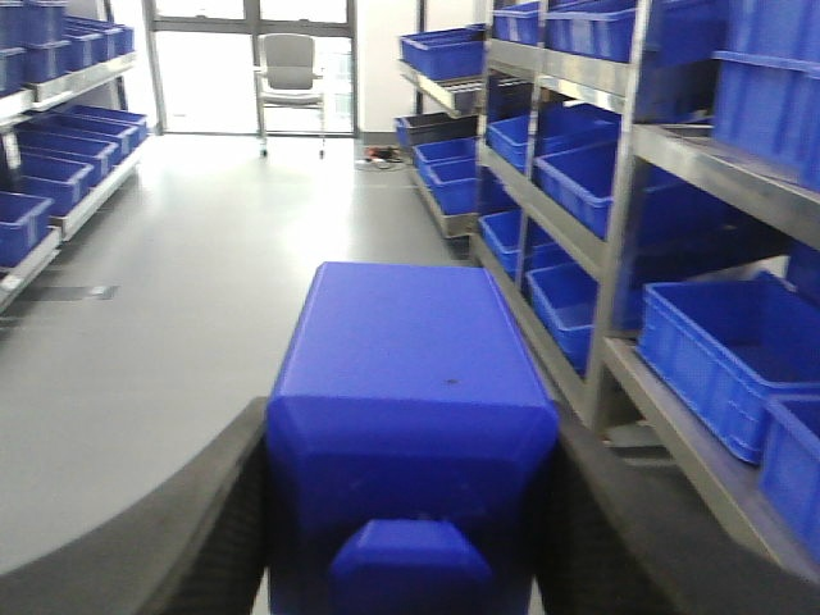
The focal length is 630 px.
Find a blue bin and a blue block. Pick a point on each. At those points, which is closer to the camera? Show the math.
Blue bin: at (32, 227), depth ≈ 232.2 cm
Blue block: at (411, 410), depth ≈ 10.1 cm
Compare the depths: 10.1 < 232.2
Closer: blue block
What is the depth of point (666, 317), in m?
1.343
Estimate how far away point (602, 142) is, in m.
1.941
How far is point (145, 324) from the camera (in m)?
2.332
